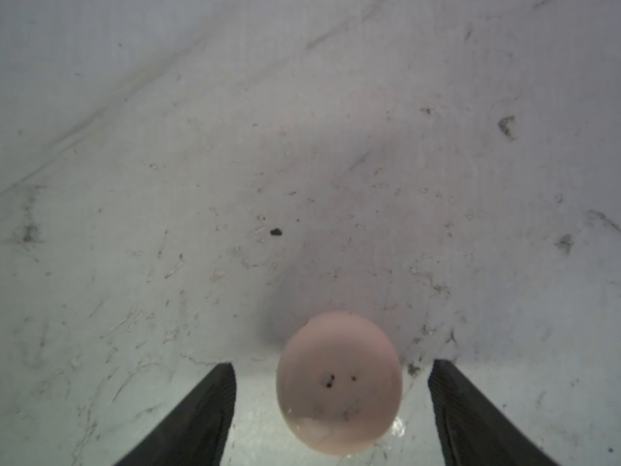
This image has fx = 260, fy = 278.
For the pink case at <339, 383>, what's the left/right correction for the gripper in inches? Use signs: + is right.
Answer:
+0.1
